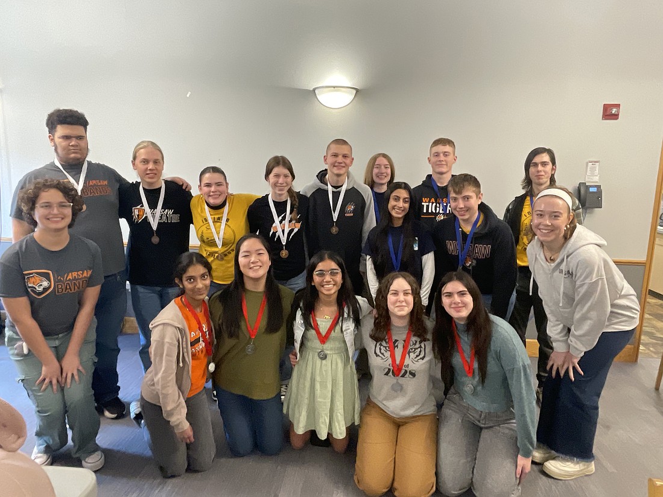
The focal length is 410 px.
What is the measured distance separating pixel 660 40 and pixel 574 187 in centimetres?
126

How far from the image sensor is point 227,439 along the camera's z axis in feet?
7.79

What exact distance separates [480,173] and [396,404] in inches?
90.4

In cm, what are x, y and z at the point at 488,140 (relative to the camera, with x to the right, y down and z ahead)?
(135, -93, 352)

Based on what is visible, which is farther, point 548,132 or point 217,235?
point 548,132

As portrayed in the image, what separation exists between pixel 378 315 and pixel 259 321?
2.09 feet

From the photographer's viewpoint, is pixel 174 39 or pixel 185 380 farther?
pixel 174 39

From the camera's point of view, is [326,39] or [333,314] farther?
[326,39]

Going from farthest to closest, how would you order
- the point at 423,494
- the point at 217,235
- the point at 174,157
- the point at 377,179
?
1. the point at 174,157
2. the point at 377,179
3. the point at 217,235
4. the point at 423,494

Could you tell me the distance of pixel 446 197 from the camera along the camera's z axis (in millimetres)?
2844

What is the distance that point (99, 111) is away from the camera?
3807mm

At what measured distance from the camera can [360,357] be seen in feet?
9.14

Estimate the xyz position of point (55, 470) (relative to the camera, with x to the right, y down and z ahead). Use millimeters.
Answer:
(-822, 660, 1218)

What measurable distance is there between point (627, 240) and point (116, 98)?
4.73 m

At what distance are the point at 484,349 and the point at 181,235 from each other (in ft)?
6.47

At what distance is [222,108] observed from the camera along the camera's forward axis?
372 centimetres

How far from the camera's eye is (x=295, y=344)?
2221 mm

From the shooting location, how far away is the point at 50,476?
1187 millimetres

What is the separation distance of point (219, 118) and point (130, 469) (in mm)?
2831

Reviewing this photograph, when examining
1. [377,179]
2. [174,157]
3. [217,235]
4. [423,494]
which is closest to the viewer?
[423,494]

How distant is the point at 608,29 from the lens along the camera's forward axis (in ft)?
10.6

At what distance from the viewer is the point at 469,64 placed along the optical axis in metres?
3.43

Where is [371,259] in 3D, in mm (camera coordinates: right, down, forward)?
(262, 72, 2653)
